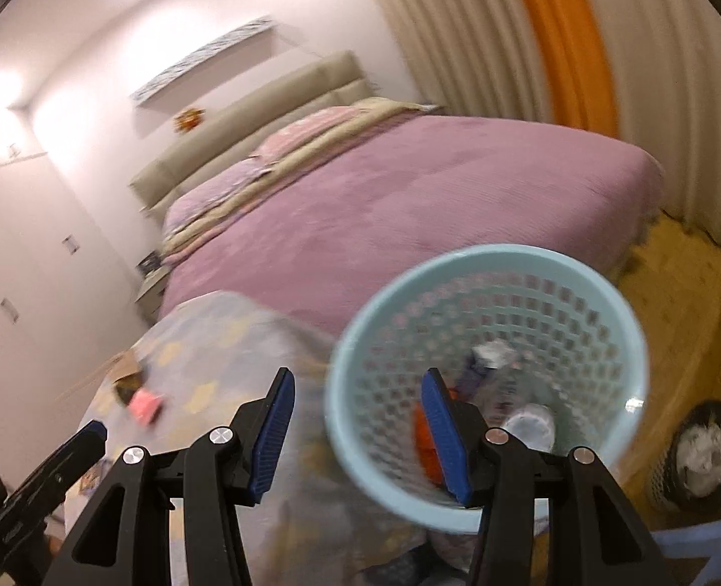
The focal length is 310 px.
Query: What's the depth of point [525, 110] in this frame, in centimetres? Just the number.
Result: 143.6
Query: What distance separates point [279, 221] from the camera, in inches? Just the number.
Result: 46.0
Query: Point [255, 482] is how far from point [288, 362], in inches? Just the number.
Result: 9.1
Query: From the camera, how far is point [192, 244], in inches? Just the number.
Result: 57.8
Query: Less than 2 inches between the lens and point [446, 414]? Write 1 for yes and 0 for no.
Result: 0
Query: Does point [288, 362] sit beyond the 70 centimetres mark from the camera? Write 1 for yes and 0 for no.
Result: 0
